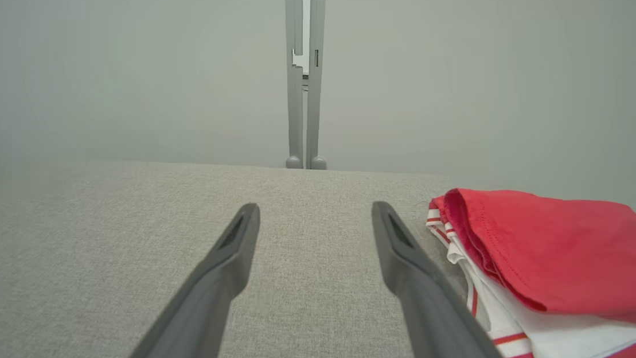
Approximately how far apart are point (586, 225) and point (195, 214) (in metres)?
0.376

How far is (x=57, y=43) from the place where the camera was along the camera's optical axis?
0.631 metres

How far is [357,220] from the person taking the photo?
328mm

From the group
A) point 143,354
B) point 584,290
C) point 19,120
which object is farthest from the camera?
point 19,120

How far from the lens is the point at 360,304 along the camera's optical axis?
9.15 inches

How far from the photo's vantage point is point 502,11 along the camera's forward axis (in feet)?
1.944

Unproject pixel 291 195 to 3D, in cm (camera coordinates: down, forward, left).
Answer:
(2.2, 36.9, 3.6)

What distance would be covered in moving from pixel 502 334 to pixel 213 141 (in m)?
0.729

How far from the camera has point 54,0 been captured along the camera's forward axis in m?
0.587

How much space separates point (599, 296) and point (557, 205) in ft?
0.334

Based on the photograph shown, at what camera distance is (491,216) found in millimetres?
237

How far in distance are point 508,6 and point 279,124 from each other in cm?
55.3

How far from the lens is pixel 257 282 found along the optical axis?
24.2 centimetres

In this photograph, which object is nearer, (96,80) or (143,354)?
(143,354)

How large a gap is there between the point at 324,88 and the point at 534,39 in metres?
0.459

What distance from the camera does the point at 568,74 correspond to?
2.106ft

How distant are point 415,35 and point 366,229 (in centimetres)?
50.1

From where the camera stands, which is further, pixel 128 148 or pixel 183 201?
pixel 128 148

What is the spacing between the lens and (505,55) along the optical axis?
2.081 ft

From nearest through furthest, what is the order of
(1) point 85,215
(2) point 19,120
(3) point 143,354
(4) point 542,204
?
(3) point 143,354
(4) point 542,204
(1) point 85,215
(2) point 19,120

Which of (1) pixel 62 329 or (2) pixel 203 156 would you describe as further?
(2) pixel 203 156

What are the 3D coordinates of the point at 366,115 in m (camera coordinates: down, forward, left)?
(-0.158, 0.713, -0.118)

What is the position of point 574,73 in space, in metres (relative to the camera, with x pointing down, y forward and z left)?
(-0.236, 0.638, -0.573)
